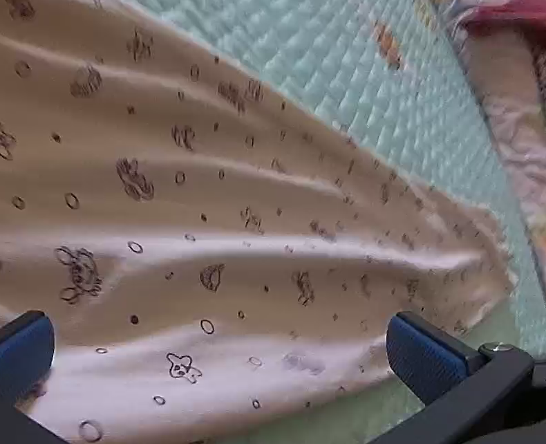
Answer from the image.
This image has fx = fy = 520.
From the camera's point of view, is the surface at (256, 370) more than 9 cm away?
Yes
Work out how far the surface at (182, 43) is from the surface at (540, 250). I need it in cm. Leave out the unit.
72.6
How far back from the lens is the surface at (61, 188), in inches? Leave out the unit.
6.4
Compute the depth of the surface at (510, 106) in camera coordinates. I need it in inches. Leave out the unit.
33.4
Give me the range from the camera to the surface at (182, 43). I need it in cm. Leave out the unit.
22.3
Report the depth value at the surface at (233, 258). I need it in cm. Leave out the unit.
21.0
